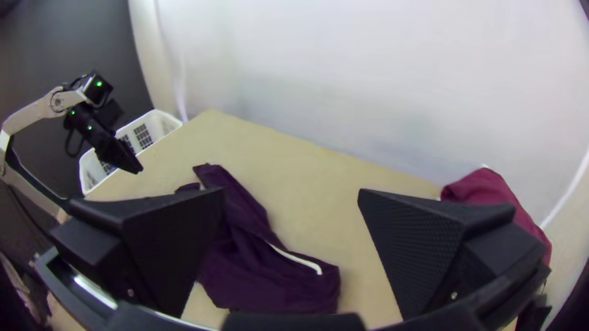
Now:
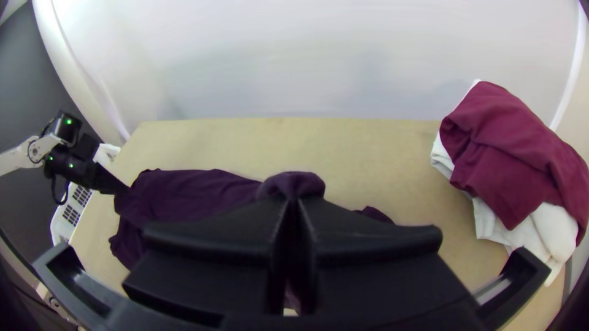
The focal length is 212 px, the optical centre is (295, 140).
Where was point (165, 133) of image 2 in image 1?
[233, 127]
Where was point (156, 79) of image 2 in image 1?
[237, 79]
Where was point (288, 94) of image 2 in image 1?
[345, 134]
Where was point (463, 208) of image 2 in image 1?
hidden
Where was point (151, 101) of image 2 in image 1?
[223, 94]
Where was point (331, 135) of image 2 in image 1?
[369, 175]
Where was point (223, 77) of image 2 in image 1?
[299, 102]
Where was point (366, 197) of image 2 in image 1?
hidden
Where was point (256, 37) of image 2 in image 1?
[336, 83]
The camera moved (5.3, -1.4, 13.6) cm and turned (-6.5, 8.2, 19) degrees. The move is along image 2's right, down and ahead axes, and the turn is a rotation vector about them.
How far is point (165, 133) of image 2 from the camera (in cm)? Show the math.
Same point in image 1: (233, 127)
Lens distortion: too large to triangulate
Estimated depth ≈ 54.5 cm
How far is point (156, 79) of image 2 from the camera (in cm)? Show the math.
Same point in image 1: (237, 79)
Lens distortion: too large to triangulate
Estimated depth ≈ 57.1 cm
